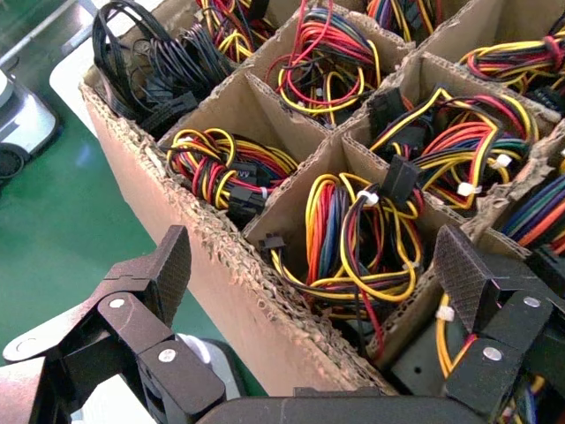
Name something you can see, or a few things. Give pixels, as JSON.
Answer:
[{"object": "dark metal case", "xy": [418, 360]}]

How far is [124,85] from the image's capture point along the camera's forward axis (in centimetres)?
28.6

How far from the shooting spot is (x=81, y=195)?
1.51 metres

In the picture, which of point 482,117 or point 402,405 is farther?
point 482,117

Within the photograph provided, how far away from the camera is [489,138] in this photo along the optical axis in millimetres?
166

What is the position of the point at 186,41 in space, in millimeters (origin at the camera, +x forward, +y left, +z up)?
(273, 68, 120)

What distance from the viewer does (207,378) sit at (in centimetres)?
7.6

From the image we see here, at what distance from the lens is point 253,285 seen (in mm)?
181

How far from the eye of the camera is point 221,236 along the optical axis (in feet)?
0.66

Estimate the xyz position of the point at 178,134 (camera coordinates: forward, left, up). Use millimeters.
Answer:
(247, 66, 49)

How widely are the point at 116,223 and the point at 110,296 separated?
143.1 centimetres

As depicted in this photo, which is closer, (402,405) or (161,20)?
(402,405)

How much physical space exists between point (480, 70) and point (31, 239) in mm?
1677

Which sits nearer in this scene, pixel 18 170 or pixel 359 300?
pixel 359 300

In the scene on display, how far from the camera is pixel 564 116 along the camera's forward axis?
0.763ft

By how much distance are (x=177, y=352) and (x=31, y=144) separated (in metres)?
1.86

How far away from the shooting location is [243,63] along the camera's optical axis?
27.8 centimetres
